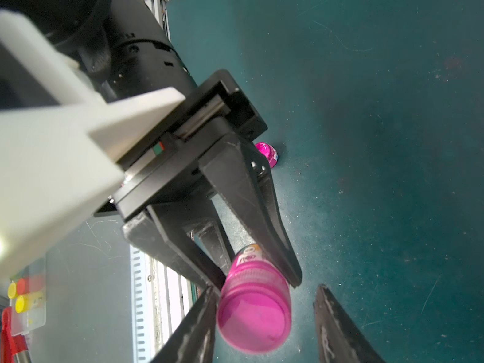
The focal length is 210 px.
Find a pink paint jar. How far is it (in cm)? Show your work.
Pixel: (254, 312)
Edges: (221, 292), (291, 307)
Span in the image = sqrt((291 - 221)^2 + (307 - 292)^2) = 72 px
Real span ≈ 3.0 cm
Depth = focal length * real span / span in the image = 210 * 3.0 / 72 = 8.8 cm
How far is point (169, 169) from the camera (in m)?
0.10
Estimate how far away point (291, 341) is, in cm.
27.4
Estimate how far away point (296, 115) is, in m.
0.33
